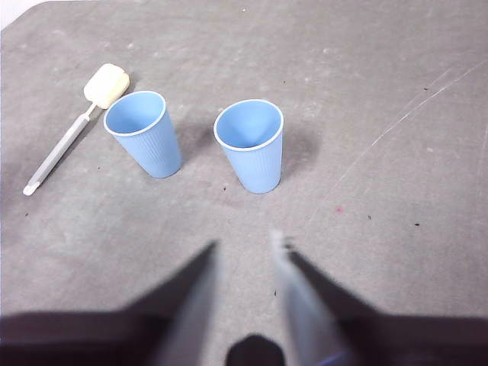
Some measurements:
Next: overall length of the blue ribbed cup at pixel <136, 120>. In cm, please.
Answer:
About 12.0 cm
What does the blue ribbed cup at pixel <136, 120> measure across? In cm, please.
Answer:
About 7.4 cm
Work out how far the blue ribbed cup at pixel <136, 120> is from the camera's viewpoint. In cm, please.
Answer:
About 48.3 cm
